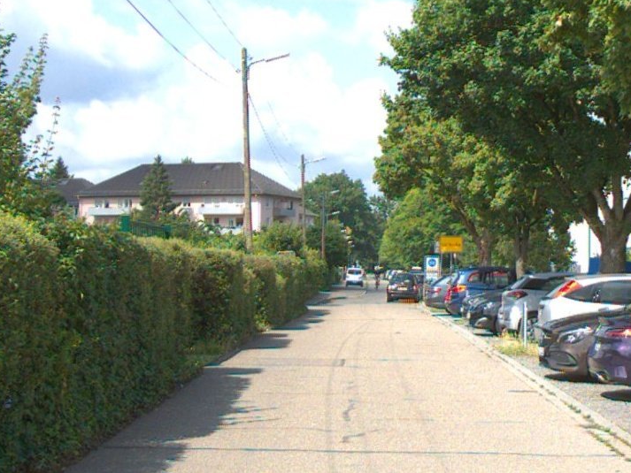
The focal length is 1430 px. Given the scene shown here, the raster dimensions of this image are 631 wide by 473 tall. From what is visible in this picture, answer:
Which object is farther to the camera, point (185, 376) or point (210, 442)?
point (185, 376)

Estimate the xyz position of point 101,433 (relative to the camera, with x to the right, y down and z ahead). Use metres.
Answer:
(-1.88, 1.66, 12.71)

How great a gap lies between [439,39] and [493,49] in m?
1.45

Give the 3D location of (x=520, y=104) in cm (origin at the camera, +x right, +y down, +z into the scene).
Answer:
(342, -209, 2374)

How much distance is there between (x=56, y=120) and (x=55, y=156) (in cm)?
40

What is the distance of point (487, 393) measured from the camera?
17.5 meters

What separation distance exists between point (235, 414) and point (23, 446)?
16.3ft

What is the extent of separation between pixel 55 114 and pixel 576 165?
1340 cm

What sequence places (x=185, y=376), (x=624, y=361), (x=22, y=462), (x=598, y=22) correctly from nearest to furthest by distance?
1. (x=22, y=462)
2. (x=598, y=22)
3. (x=624, y=361)
4. (x=185, y=376)

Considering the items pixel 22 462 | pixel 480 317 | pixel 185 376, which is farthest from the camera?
pixel 480 317

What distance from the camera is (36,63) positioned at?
527 inches

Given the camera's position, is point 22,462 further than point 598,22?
No

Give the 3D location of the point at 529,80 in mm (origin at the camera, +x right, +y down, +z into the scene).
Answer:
(3509, -2437, 23331)

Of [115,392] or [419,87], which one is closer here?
[115,392]

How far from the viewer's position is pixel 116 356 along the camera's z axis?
13.8 m

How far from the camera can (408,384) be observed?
61.4 ft

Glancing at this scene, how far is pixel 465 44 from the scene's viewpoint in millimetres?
26131

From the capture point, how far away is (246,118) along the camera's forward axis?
41.6m

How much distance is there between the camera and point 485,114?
27646mm

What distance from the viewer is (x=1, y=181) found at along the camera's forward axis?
41.0 feet

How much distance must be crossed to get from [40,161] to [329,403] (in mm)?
4122

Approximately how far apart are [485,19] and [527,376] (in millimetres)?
6446

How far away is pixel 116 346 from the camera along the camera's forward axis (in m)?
13.8
